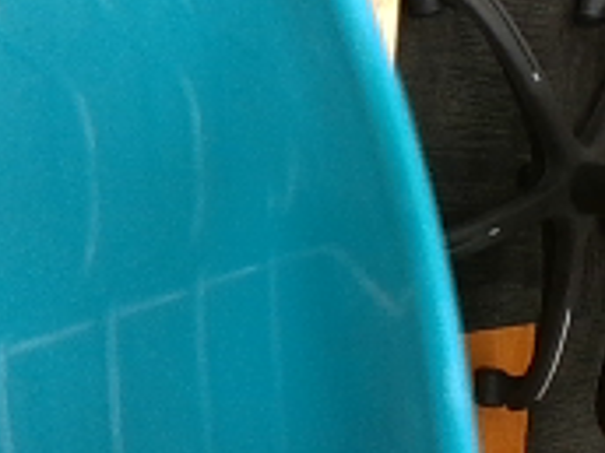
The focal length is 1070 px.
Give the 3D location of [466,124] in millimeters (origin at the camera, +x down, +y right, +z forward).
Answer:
(-138, 221, 1441)

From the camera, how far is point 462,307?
1.498m

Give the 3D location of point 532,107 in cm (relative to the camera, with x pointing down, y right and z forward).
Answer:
(-15.2, 29.3, 134.8)

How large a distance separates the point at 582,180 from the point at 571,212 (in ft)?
0.191

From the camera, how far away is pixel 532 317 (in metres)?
1.601

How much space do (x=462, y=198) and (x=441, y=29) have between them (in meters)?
0.234

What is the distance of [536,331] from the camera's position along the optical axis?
1486 millimetres

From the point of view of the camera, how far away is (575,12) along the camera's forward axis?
156.4 centimetres

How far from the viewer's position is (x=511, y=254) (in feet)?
5.076

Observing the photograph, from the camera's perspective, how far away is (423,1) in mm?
1311

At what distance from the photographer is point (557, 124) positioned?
136.2 centimetres

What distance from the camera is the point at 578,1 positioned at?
5.102ft

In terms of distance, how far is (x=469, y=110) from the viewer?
1.442 meters

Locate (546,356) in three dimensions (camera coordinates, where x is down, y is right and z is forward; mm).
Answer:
(179, 336, 1471)
